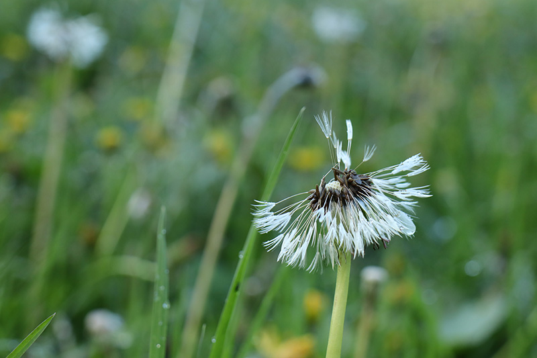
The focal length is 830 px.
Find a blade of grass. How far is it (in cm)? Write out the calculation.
Pixel: (30, 338)
Edges: (11, 357), (55, 313)
Span in pixels = √((55 - 11)² + (357 - 313)²) = 62 px
True span ≈ 1.5 cm
Depth = focal length × true span / span in pixels = 830 × 1.5 / 62 = 20.1 cm
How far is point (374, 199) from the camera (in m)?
0.21
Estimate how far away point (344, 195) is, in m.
0.20
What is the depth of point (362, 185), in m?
0.21
